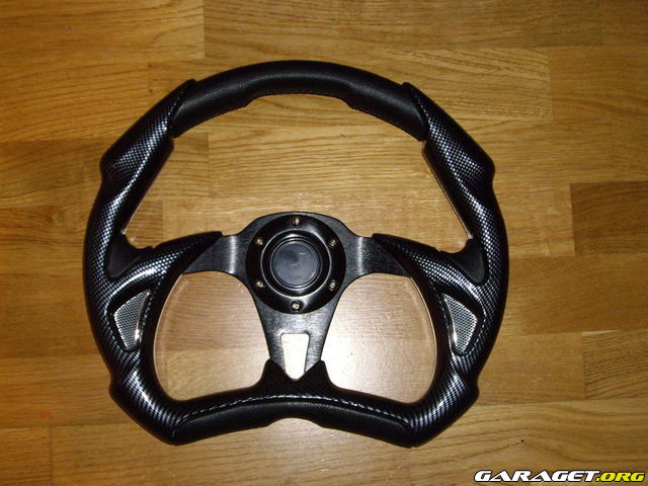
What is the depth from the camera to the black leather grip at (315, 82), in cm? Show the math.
Edges: (173, 119), (427, 124)
Actual size across the view ≈ 21.6 cm
Size in pixels = √((427 - 173)² + (124 - 119)²) = 254 px
Focal length ≈ 1030 px
Depth = focal length · actual size / size in pixels = 1030 · 21.6 / 254 = 87.6 cm
